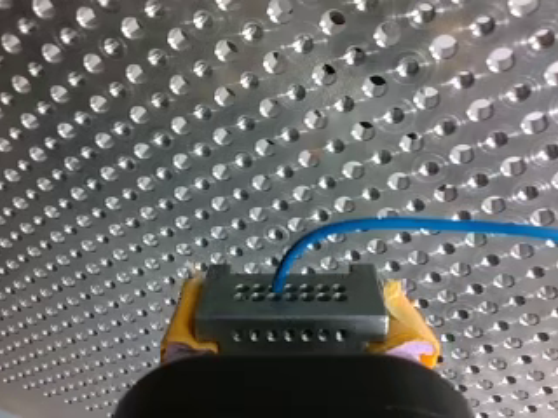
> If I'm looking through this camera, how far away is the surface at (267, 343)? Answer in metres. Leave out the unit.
0.115
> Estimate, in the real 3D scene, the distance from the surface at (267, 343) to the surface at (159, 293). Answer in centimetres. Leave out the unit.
22.2
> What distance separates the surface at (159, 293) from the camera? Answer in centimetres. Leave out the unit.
32.3
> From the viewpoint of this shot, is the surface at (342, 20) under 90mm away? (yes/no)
No.
